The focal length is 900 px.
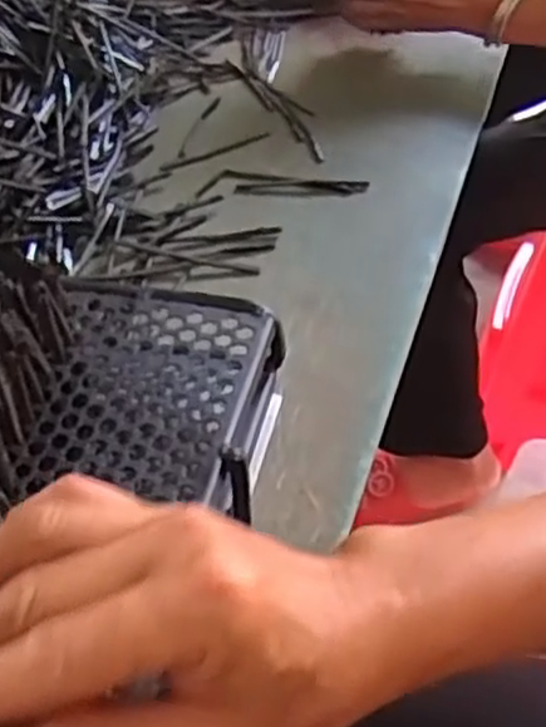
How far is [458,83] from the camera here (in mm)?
784

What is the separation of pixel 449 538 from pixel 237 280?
31.1cm

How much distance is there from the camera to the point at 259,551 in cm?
26.3

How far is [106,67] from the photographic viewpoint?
0.701 metres

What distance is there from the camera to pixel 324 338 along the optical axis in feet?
1.785

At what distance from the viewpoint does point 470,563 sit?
0.953 feet

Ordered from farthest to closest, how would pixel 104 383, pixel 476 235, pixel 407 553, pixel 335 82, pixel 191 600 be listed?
pixel 476 235 > pixel 335 82 > pixel 104 383 > pixel 407 553 > pixel 191 600

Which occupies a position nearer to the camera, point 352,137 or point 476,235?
point 352,137

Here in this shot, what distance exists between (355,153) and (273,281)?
0.171m

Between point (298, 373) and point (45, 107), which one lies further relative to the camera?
point (45, 107)

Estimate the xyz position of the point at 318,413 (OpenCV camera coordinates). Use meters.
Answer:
(0.025, 0.027, 0.502)

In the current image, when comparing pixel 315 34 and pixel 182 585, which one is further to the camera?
pixel 315 34

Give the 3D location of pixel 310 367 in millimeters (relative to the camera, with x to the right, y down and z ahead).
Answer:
(22, 1, 529)

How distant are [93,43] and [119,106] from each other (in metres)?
0.065

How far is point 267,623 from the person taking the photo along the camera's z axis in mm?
240

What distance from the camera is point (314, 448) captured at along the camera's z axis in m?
0.485

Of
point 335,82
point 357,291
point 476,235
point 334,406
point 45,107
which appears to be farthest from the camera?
point 476,235

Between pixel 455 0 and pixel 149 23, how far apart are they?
276 mm

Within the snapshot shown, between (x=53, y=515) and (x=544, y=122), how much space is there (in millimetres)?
740

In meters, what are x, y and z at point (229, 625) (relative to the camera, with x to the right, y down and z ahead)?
(-0.011, 0.066, 0.234)

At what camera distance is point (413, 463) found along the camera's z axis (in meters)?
1.131

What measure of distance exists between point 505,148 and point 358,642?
676 mm

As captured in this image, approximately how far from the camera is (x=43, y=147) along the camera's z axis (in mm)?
624
